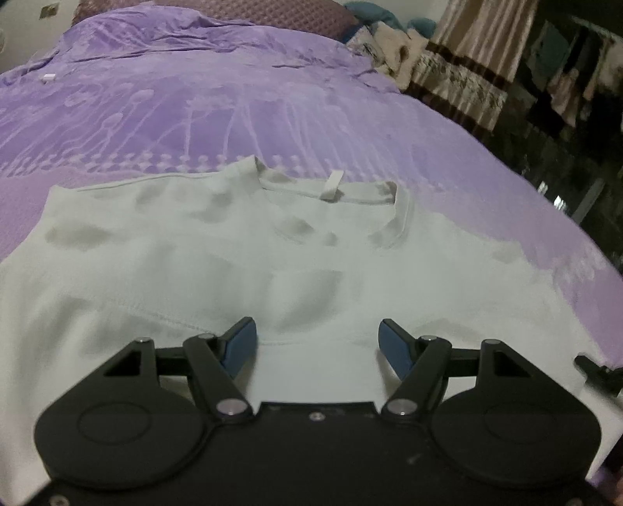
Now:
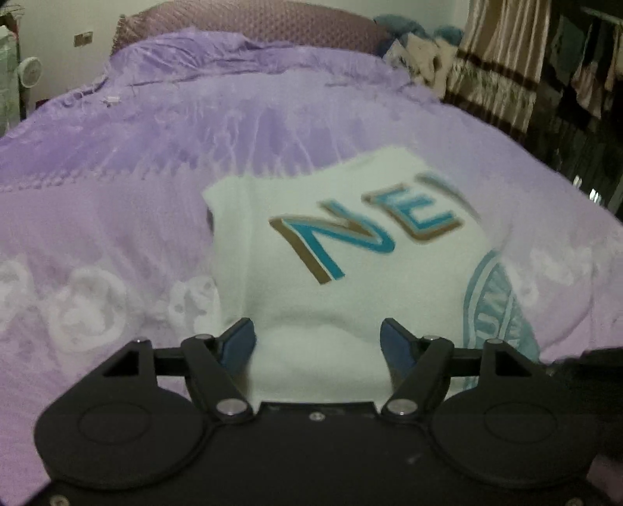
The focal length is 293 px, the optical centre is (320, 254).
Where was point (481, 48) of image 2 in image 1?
[453, 41]
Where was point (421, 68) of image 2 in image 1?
[387, 57]
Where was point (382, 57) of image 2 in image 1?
[345, 42]
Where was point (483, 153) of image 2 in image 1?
[434, 149]
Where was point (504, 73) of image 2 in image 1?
[475, 69]
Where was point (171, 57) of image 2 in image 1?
[121, 32]
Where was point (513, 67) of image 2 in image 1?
[485, 64]
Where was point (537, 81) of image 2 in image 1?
[510, 80]
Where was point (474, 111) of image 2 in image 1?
[438, 105]
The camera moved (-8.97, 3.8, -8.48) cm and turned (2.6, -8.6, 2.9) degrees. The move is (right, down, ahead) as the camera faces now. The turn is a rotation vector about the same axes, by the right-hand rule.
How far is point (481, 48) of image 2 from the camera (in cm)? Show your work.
In image 1: (453, 41)
Lens distortion: too large to triangulate
Depth by eye ≈ 131.0 cm
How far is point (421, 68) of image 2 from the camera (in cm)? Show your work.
In image 1: (387, 57)
Lens distortion: too large to triangulate
Depth by eye ≈ 161.9 cm
